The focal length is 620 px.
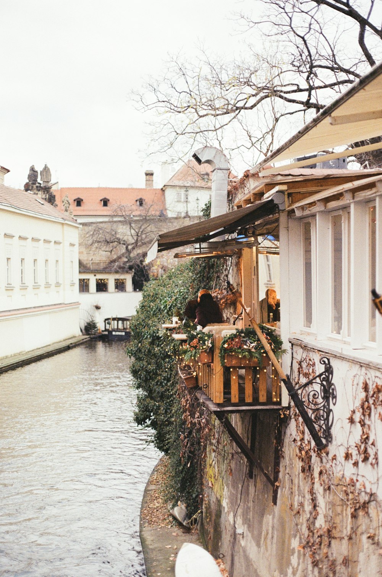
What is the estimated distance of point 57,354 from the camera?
33438 millimetres

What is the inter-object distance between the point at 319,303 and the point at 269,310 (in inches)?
150

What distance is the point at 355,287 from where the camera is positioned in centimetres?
459

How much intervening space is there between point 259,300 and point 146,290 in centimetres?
752

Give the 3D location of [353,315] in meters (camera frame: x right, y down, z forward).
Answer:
(1.21, 0.20, 4.61)

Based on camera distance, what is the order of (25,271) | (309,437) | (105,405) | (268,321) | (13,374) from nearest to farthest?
(309,437)
(268,321)
(105,405)
(13,374)
(25,271)

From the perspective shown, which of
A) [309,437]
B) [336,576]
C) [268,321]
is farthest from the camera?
[268,321]

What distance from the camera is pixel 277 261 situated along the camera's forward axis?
10.6m

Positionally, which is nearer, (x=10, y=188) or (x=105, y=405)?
(x=105, y=405)

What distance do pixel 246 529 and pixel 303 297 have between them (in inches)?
116

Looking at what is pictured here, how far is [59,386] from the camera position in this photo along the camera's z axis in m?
23.2

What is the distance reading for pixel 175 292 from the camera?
44.1ft

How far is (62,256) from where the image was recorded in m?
40.6

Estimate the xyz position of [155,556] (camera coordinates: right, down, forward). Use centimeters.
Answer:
(-53, 395, 913)

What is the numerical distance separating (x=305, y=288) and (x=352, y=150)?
1.36 m

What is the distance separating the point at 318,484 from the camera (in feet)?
16.4

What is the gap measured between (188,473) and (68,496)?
11.3 feet

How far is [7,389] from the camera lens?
22.4 m

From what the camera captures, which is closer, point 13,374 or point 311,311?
point 311,311

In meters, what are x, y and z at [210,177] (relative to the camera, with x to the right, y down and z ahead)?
(0.76, -4.27, 23.83)

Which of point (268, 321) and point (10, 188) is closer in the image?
point (268, 321)

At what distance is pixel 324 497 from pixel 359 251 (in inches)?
76.2

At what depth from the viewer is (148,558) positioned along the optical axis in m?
9.13
